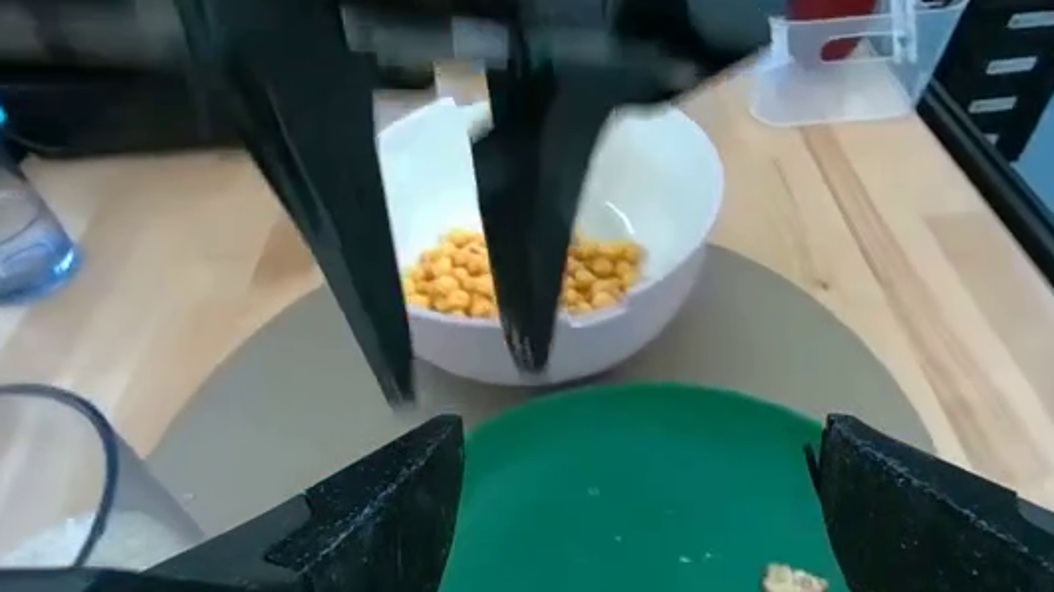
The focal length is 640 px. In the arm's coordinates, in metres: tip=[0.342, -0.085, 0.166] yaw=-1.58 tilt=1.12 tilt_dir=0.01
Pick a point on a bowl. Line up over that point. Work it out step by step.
Bowl: at (654, 179)
Where the gripper would land: below the image
Gap right in the image ≈ 0.028 m
Gap up in the image ≈ 0.235 m
Image right, in the arm's axes = (cos(yaw), sin(yaw)) = (cos(-1.58), sin(-1.58)) = (-0.009, -1.000)
Image up, in the arm's axes = (-sin(yaw), cos(yaw)) = (1.000, -0.009)
Move = gap right × image right + gap up × image up = 0.028 × (-0.009, -1.000) + 0.235 × (1.000, -0.009) = (0.235, -0.030) m
Target = tip + move = (0.342, -0.085) + (0.235, -0.030) = (0.577, -0.115) m
Distance to move = √(0.235² + (-0.030)²) = 0.237 m
Lined up before the move (within 0.02 m)? 0.237 ≥ 0.02, so no
